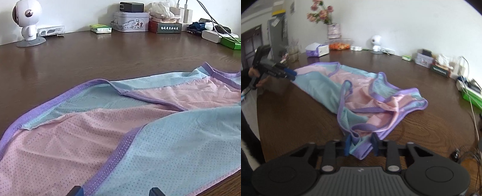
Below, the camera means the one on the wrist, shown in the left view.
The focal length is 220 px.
- est. distance the spot at pixel (190, 161) to the spot at pixel (131, 106) (cm): 11
- range to the spot at pixel (161, 123) (cm): 23
- spatial distance the spot at pixel (161, 123) to the spot at pixel (178, 84) (cm): 14
- the spot at pixel (198, 86) distance to camera (cm): 35
- straight-line distance the spot at pixel (222, 148) to the spot at pixel (198, 86) (cm): 15
